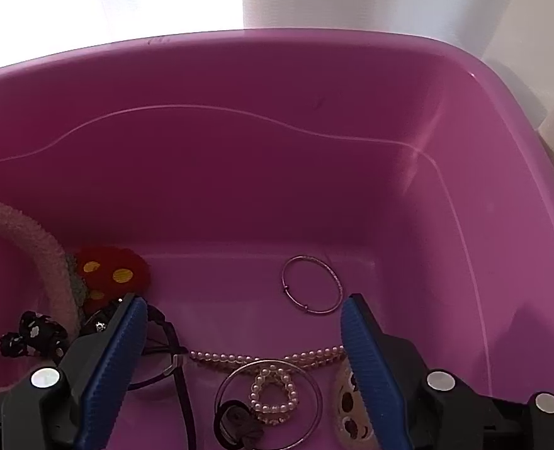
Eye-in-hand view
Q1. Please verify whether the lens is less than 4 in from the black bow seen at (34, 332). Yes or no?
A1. No.

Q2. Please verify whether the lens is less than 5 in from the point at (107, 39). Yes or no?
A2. No.

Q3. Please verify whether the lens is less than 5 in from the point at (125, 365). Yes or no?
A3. Yes.

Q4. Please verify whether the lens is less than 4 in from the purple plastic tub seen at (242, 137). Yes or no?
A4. No.

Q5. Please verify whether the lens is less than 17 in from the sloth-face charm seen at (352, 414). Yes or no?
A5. Yes.

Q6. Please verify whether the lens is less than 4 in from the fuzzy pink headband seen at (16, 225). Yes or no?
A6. No.

